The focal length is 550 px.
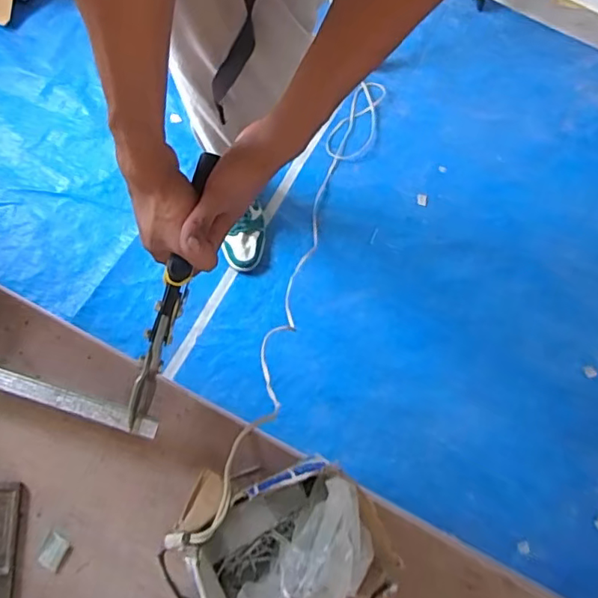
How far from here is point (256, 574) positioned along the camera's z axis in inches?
19.77

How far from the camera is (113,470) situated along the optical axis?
522 millimetres

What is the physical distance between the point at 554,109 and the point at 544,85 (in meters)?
0.075

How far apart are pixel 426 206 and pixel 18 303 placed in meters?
1.050

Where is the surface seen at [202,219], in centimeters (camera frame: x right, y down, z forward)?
(-7.6, -6.3, 42.1)

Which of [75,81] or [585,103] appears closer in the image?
[75,81]

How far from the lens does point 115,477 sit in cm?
52.1

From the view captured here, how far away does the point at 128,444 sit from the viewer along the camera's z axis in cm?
52.8

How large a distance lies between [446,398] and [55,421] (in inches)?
36.82

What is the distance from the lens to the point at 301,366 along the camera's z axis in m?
1.306

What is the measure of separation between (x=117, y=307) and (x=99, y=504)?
2.570 ft

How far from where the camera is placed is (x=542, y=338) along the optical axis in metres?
1.375

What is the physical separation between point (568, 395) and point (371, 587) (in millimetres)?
1027

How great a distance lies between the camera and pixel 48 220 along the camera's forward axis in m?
1.254

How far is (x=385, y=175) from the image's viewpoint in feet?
4.697

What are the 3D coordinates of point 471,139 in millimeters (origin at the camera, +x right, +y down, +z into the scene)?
(436, -419, 1462)

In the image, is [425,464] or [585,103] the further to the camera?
[585,103]

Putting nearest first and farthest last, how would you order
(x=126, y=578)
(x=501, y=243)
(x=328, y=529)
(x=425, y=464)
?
(x=328, y=529) < (x=126, y=578) < (x=425, y=464) < (x=501, y=243)

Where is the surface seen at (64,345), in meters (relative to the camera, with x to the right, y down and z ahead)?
(-0.233, 0.045, 0.535)

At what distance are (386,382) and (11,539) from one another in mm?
907

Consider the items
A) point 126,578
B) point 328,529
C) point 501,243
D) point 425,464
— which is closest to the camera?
point 328,529

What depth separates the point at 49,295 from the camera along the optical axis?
4.044ft

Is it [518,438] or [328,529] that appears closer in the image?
[328,529]
